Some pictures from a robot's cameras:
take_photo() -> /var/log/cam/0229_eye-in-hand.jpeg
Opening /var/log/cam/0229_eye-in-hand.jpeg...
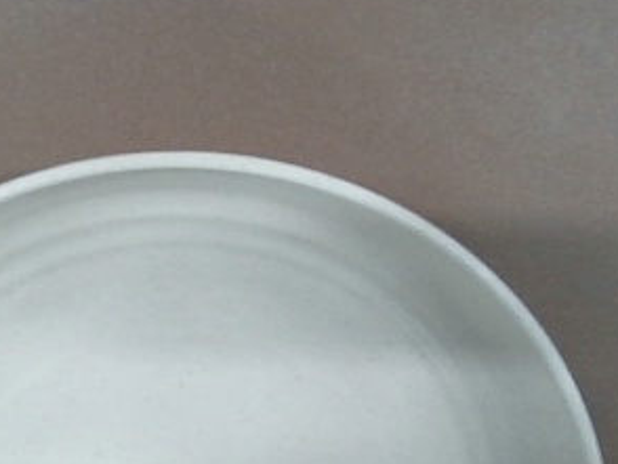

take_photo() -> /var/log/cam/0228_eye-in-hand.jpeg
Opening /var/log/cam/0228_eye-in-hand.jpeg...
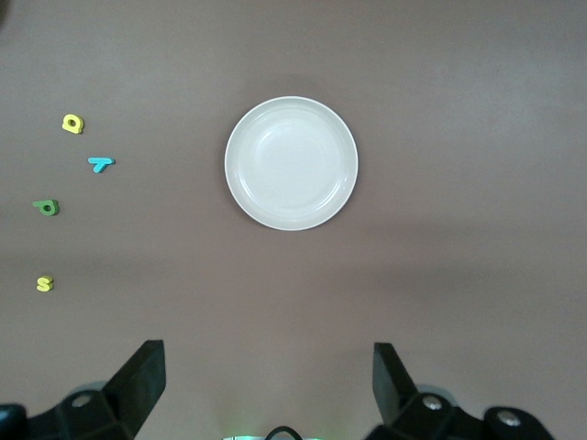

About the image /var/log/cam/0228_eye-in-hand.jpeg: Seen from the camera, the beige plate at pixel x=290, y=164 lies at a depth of 546 mm.
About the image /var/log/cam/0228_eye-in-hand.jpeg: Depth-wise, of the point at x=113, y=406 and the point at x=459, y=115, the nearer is the point at x=113, y=406.
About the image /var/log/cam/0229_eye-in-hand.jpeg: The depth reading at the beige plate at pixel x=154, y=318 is 181 mm.
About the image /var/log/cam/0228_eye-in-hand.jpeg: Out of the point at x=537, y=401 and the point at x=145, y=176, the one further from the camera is the point at x=537, y=401.
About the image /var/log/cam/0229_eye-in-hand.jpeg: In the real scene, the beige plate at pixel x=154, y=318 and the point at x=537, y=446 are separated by 92 mm, point to point.
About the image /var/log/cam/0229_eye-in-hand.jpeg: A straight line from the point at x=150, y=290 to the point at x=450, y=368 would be 71 mm long.
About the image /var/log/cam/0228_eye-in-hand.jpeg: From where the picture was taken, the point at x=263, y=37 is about 507 mm away.
